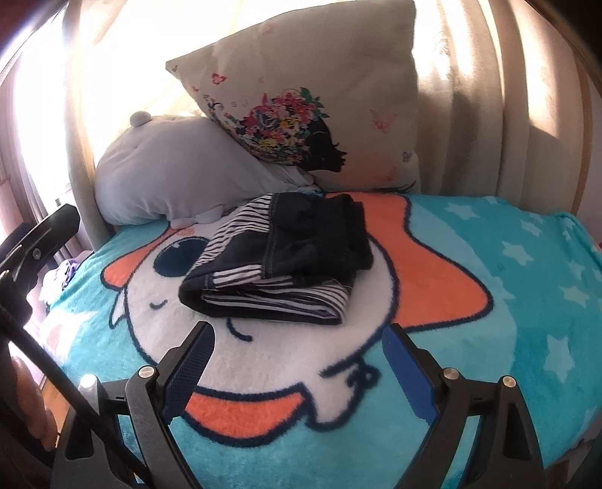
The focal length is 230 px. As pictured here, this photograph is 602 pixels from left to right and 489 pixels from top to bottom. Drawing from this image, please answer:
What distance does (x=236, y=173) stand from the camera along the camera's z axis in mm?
345

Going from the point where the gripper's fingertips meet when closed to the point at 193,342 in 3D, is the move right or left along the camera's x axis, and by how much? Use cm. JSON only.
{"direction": "left", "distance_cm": 4.7}

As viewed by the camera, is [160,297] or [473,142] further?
[473,142]

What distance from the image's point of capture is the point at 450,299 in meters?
0.180

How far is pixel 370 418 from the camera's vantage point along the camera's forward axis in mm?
117

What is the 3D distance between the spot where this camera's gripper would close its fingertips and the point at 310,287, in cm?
6.0

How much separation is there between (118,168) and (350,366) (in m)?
0.473

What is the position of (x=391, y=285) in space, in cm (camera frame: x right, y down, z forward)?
(9.0, 2.5, 20.6)

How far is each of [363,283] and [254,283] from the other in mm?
101

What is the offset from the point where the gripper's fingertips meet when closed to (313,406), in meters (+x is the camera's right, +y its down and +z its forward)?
(0.010, 0.060, 0.001)

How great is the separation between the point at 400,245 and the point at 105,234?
0.581 m

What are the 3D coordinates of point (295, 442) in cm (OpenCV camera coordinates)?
(-0.1, 11.5, 11.2)

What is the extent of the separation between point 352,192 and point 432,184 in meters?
0.162

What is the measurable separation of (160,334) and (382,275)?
0.747 feet

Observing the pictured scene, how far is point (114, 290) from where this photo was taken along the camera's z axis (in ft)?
0.805

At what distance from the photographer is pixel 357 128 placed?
0.265 meters

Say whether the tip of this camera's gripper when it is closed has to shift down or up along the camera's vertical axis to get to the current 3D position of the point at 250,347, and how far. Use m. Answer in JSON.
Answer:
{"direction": "down", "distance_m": 0.034}

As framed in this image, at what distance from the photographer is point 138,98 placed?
303mm

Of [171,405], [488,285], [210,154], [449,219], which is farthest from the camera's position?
[210,154]

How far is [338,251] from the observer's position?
0.192m

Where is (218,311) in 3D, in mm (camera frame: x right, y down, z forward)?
(-72, 47, 197)

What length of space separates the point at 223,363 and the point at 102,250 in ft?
1.222

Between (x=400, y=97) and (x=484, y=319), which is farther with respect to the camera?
(x=400, y=97)

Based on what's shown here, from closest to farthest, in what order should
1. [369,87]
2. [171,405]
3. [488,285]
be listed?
[171,405]
[488,285]
[369,87]

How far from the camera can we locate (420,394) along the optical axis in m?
0.067

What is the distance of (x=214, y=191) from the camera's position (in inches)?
13.63

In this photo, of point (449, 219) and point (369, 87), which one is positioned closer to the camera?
point (369, 87)
